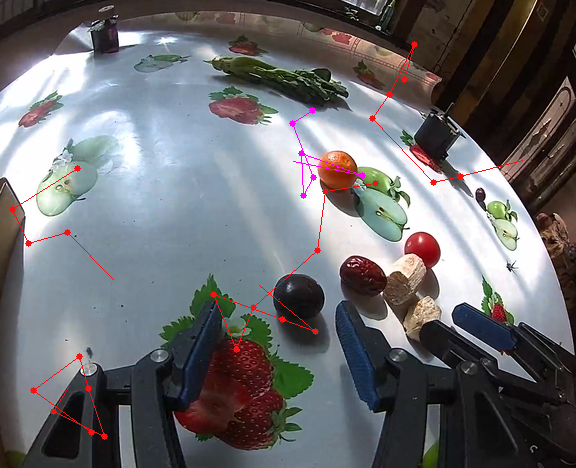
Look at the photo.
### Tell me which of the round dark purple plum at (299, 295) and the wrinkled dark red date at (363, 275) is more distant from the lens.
the wrinkled dark red date

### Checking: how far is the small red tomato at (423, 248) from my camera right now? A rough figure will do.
17 cm

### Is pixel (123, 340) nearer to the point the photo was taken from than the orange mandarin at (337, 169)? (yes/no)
yes

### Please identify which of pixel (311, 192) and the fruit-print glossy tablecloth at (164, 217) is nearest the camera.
the fruit-print glossy tablecloth at (164, 217)

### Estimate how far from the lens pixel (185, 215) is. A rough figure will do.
16 cm

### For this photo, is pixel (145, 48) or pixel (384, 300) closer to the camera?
pixel (384, 300)

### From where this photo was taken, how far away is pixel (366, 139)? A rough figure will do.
29 cm

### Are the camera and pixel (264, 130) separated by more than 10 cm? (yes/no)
yes

